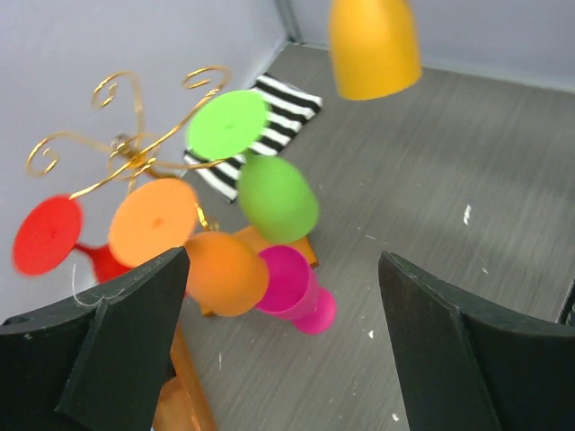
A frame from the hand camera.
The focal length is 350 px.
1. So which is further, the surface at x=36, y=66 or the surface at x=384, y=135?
The surface at x=384, y=135
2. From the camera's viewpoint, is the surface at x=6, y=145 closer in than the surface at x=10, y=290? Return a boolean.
True
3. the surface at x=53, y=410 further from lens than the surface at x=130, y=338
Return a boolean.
False
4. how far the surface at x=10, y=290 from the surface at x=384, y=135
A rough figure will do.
72 centimeters
